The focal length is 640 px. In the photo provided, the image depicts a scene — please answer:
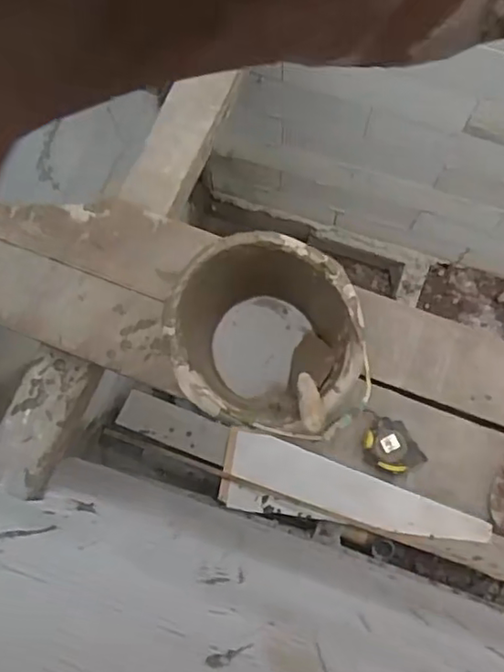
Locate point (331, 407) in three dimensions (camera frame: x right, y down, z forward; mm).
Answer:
(116, 103, 915)

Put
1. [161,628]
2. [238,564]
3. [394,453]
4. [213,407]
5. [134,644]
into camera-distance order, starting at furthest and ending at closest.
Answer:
1. [238,564]
2. [394,453]
3. [213,407]
4. [161,628]
5. [134,644]

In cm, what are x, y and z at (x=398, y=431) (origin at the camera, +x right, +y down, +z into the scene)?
(24.7, 16.0, 106.6)

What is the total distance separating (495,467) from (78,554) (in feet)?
2.259

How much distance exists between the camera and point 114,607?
2.082ft

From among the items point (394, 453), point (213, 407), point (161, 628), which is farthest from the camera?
point (394, 453)

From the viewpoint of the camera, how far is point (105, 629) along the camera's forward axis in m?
0.564

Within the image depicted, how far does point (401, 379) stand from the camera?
1130 millimetres

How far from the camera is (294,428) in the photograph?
905 mm

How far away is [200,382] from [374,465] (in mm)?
347

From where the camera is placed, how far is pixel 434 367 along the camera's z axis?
1.133 metres

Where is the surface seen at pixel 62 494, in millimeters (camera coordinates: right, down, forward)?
(-379, 318, 1291)

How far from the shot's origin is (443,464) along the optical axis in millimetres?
1077

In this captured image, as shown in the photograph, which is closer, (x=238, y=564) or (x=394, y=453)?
(x=394, y=453)

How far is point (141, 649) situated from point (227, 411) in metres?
0.421

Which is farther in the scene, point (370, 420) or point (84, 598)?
point (370, 420)

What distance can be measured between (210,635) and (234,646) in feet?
0.091

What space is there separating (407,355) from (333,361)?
0.658ft

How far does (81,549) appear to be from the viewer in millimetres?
848

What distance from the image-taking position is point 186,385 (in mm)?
946

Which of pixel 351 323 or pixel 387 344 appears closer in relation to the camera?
pixel 351 323

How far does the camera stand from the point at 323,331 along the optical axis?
3.547ft

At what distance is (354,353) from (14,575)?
53.6 centimetres
